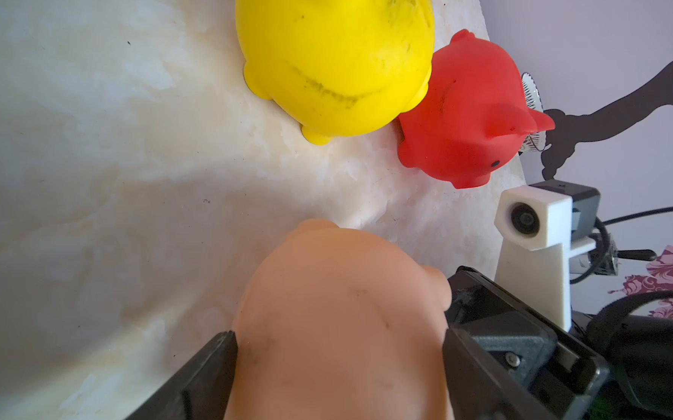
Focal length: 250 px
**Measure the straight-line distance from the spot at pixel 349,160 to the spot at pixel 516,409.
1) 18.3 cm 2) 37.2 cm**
1

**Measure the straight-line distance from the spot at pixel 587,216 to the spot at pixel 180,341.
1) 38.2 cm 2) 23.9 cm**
2

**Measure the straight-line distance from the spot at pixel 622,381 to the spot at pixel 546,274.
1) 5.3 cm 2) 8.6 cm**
2

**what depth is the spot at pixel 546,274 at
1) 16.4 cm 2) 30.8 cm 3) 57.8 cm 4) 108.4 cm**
1

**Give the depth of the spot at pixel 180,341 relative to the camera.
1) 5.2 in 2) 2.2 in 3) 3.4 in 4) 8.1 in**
1

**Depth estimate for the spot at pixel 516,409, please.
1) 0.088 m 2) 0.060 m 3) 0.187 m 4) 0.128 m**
2

